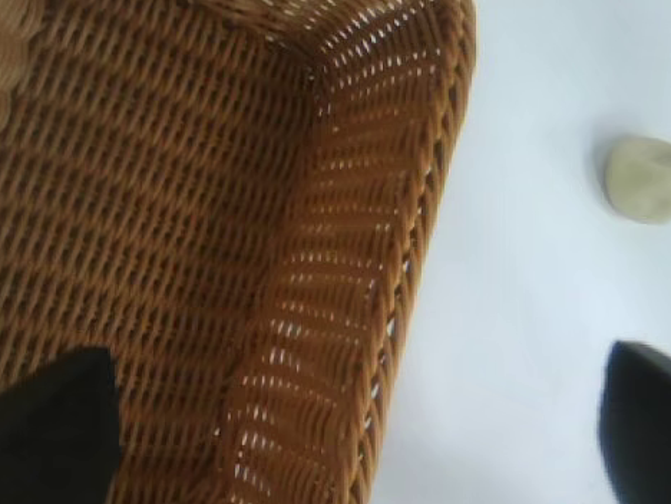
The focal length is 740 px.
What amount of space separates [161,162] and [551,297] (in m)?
0.246

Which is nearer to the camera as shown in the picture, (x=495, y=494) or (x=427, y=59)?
(x=427, y=59)

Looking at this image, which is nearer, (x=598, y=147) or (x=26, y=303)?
(x=26, y=303)

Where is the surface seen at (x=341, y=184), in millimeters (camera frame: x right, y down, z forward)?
(3, -29, 321)

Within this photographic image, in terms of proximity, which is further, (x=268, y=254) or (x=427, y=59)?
(x=268, y=254)

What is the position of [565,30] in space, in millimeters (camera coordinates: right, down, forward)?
(140, -135, 446)

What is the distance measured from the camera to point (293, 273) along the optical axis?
1.066 feet

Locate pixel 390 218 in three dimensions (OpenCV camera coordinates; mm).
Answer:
(21, -13, 287)

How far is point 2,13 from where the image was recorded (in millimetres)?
263

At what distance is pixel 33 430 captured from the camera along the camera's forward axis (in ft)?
0.319

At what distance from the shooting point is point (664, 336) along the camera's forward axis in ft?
1.593

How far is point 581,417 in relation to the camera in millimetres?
450

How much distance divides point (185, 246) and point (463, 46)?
143 millimetres

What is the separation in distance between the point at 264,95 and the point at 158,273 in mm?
93

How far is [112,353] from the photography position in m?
0.303

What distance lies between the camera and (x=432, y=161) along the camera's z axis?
0.284 meters

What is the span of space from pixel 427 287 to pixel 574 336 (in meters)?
0.112

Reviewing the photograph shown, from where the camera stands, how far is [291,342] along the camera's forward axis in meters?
0.312

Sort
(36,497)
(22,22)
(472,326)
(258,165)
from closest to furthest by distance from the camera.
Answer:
(36,497), (22,22), (258,165), (472,326)

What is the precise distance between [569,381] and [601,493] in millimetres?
75

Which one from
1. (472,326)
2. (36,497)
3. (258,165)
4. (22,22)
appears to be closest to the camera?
(36,497)

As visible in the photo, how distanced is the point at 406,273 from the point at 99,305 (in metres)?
0.124

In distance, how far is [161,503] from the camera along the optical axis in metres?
0.310
